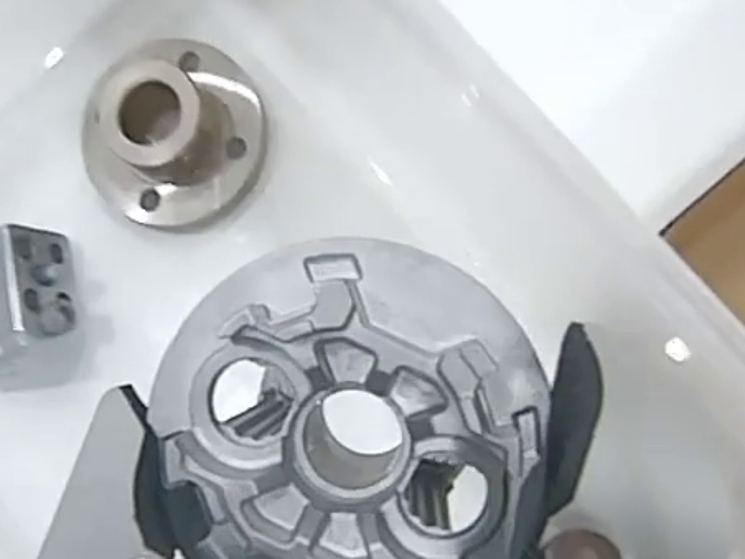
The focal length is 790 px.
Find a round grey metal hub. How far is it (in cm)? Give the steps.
Position in the image: (287, 442)
Endpoints: (188, 486), (547, 388)
Size in the image = √((547 - 188)² + (486 - 388)²) = 372 px
True size ≈ 5.2 cm
Distance = focal length × true size / size in the image = 790 × 5.2 / 372 = 11.0 cm
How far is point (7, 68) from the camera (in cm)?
23.1
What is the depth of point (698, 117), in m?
0.228
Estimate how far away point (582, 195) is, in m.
0.150
